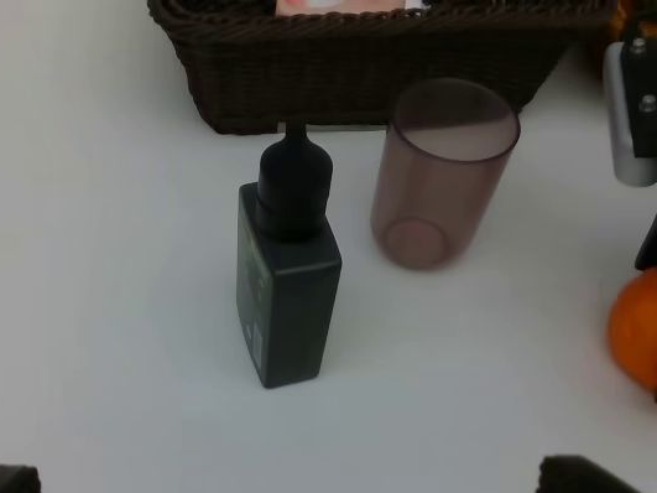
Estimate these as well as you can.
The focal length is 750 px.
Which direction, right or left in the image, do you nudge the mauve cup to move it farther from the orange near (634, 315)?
left
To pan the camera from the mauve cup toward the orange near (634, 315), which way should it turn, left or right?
right
